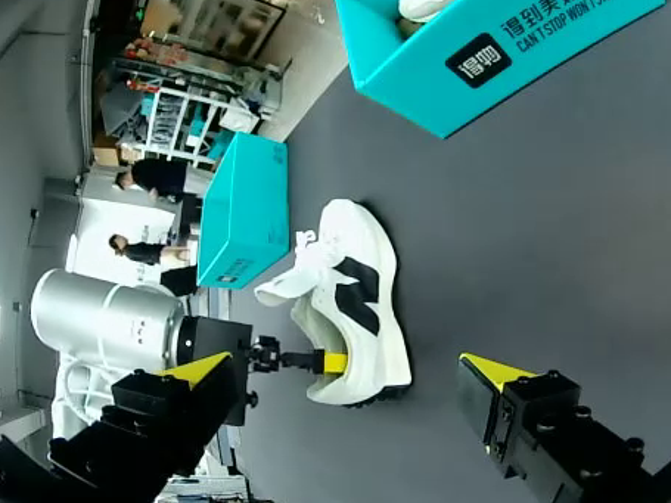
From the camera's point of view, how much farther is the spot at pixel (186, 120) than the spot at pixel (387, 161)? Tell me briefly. The spot at pixel (186, 120) is farther by 2930 mm.
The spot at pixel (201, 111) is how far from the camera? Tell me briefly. That's 3252 mm.
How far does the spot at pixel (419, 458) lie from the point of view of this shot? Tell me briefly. Approximately 321 mm.
